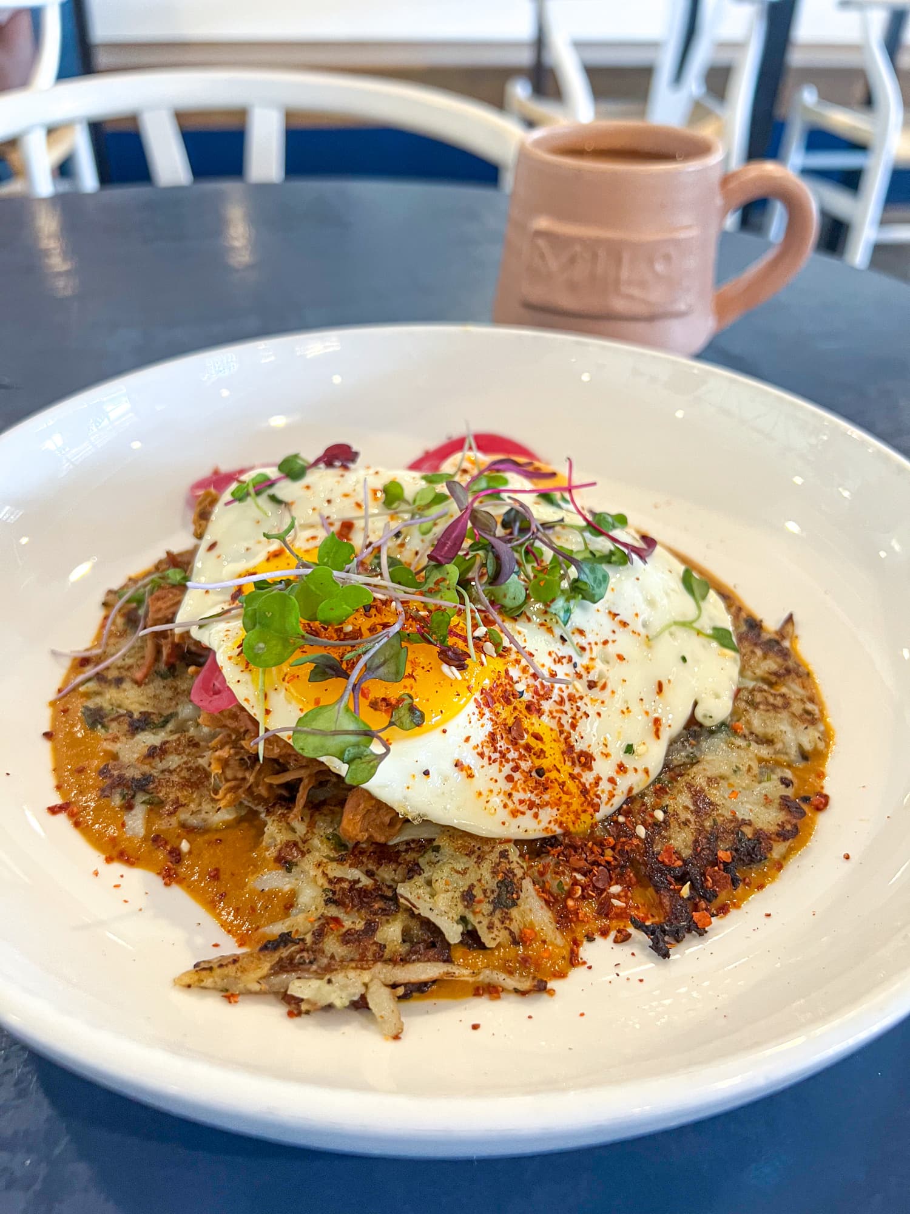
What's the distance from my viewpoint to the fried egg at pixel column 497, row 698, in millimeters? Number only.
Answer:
307
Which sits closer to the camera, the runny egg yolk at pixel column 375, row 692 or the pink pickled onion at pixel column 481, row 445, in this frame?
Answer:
runny egg yolk
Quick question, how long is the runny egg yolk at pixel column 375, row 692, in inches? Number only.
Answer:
2.3
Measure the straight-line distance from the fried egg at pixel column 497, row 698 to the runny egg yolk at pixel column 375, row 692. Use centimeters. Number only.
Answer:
3.0
